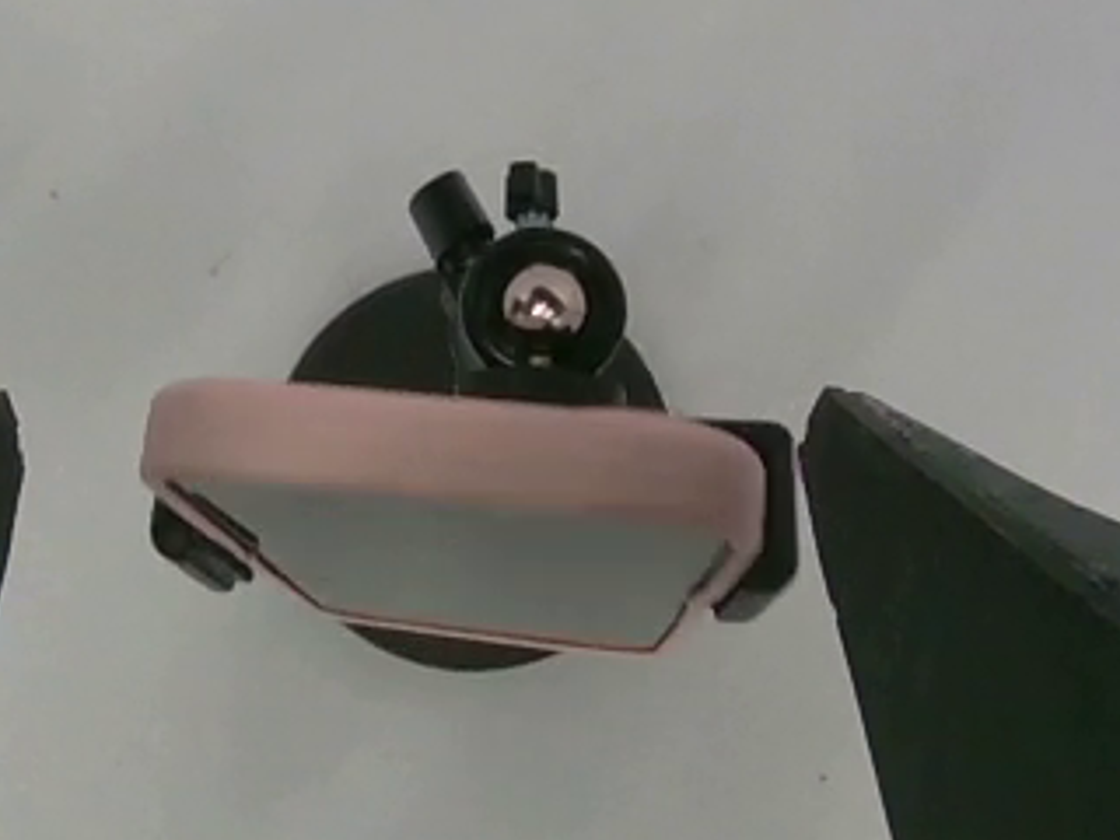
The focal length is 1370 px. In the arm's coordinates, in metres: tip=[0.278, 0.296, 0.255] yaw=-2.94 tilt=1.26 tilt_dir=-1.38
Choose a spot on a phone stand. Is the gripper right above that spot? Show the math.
Phone stand: pixel (516, 313)
Going straight down, the gripper lands at: (406, 446)
Error right in the picture: about 0.018 m
Error up in the picture: about 0.035 m
Picture right, in the arm's axes = (cos(yaw), sin(yaw)) = (cos(-2.94), sin(-2.94)) = (-0.980, -0.200)
Picture up, in the arm's axes = (-sin(yaw), cos(yaw)) = (0.200, -0.980)
Move = error right * picture right + error up * picture up = 0.018 * (-0.980, -0.200) + 0.035 * (0.200, -0.980) = (-0.011, -0.038) m
New position = tip + move = (0.278, 0.296) + (-0.011, -0.038) = (0.267, 0.258) m
Length of the move = sqrt((-0.011)^2 + (-0.038)^2) = 0.040 m
Lined up (within 0.02 m)? 0.040 >= 0.02, so no
